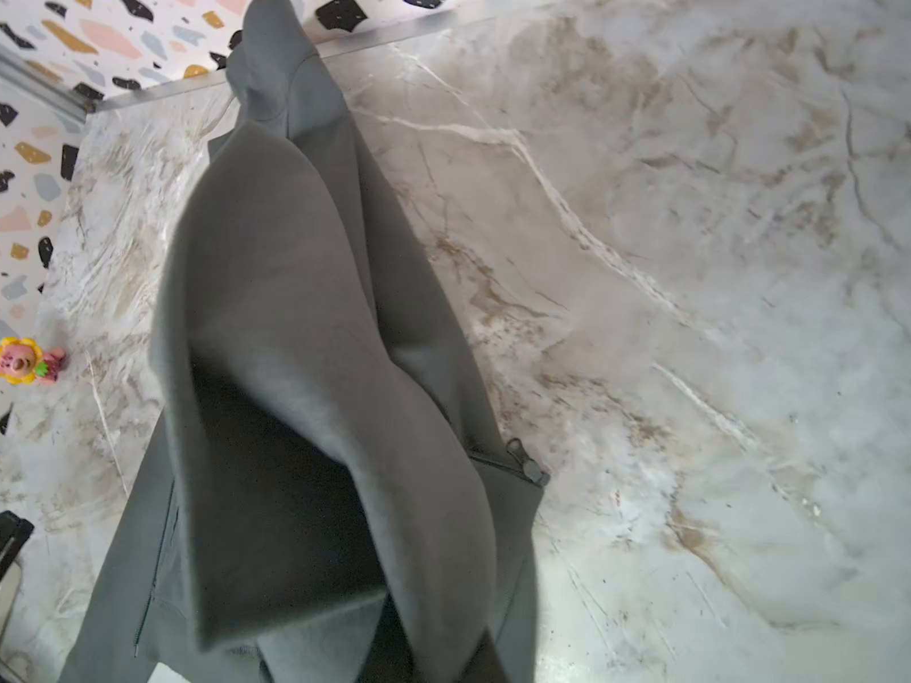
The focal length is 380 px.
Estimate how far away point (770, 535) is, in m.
0.213
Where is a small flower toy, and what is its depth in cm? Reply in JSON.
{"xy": [20, 361], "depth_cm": 48.7}
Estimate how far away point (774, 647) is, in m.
0.205
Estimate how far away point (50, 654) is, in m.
0.442
